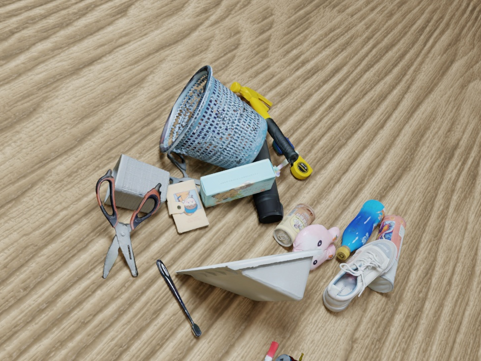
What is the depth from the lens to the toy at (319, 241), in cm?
112.8
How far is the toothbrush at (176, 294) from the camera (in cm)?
95.7
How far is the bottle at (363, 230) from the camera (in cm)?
122.9
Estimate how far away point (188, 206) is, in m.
1.044
